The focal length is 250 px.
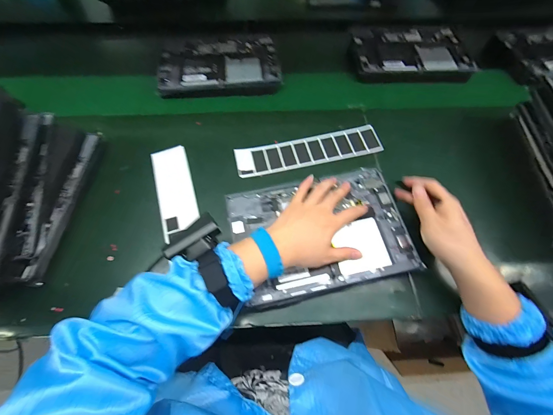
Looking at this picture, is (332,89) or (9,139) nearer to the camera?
(9,139)

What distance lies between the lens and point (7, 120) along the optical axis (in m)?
0.348

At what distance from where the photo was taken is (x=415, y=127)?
0.497 metres

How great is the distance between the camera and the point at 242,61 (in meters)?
0.563

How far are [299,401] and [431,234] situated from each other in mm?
266

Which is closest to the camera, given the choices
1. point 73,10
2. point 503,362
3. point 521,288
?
point 503,362

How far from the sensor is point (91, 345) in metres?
0.237

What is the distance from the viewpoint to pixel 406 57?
0.569 m

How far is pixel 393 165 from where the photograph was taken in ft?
1.508

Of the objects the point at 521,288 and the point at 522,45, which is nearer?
the point at 521,288

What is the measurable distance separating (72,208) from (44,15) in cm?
119.4

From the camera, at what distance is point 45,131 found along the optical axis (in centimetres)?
40.8

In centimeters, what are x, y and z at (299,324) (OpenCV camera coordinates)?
(3.2, 16.2, 35.3)

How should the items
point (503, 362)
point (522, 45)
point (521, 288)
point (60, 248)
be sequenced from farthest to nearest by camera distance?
point (522, 45), point (60, 248), point (521, 288), point (503, 362)

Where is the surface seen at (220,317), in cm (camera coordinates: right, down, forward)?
(-6.1, 12.1, 28.0)

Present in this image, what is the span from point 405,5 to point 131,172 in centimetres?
87.3

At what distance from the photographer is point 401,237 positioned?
384 millimetres

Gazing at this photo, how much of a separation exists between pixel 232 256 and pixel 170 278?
0.070 metres

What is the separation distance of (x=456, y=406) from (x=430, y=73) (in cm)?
107.7

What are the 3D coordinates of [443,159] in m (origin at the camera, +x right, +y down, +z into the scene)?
(0.314, -0.090, 0.477)

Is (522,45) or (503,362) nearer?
(503,362)

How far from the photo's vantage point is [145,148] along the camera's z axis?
0.469 m

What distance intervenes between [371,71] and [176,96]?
16.60 inches
